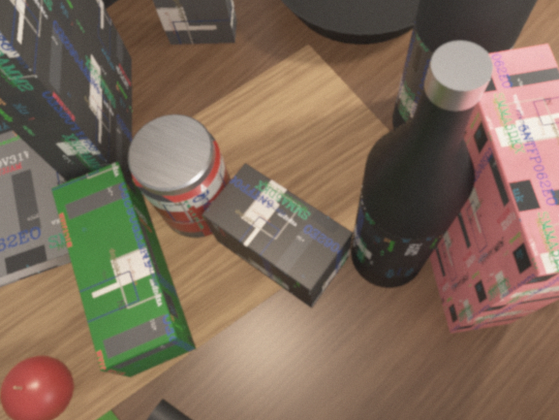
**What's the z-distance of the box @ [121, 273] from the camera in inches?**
Along the camera's viewing axis, the box @ [121, 273] is 18.2 inches out.

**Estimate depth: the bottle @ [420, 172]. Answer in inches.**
Along the camera's viewing axis, the bottle @ [420, 172] is 12.4 inches out.

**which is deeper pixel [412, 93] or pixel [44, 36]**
Between pixel [412, 93] and pixel [44, 36], the object deeper in the scene is pixel [412, 93].

